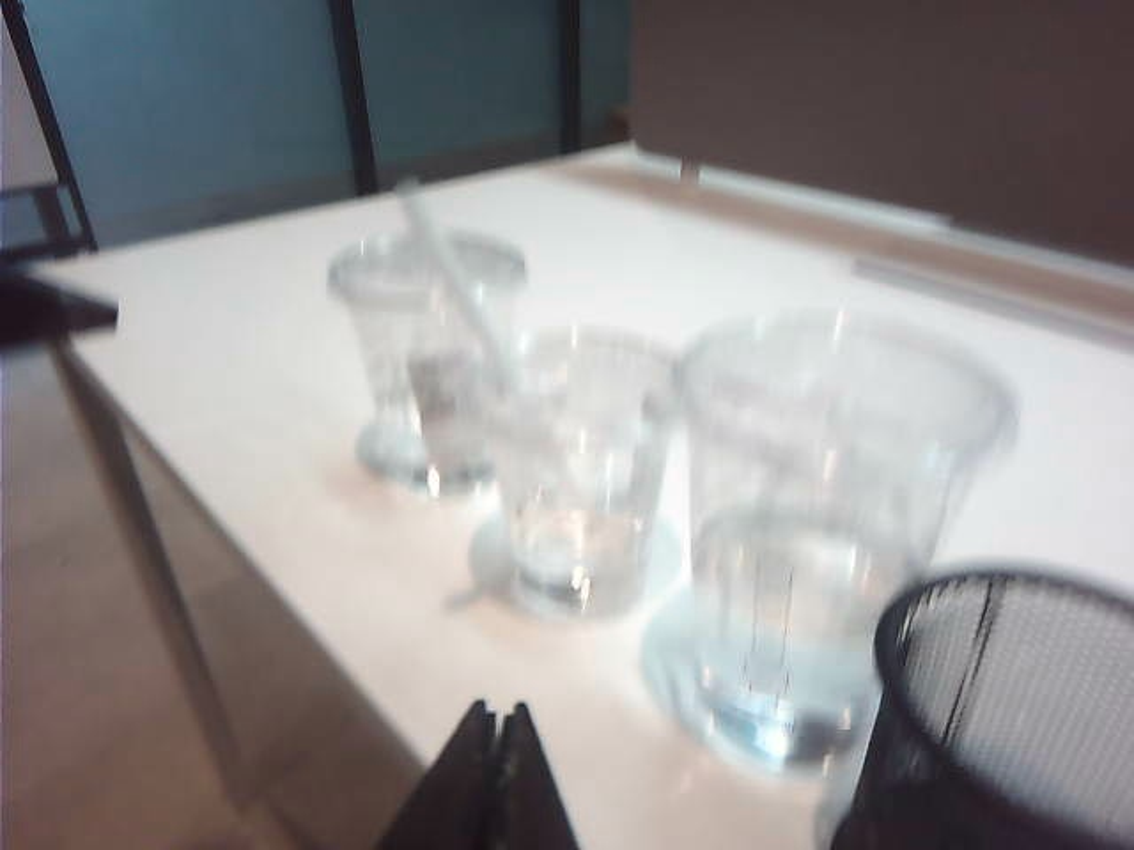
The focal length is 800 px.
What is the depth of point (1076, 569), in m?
0.373
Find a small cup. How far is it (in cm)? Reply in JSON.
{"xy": [576, 443], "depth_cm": 28.7}
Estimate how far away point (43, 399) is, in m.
2.236
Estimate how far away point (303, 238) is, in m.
0.817
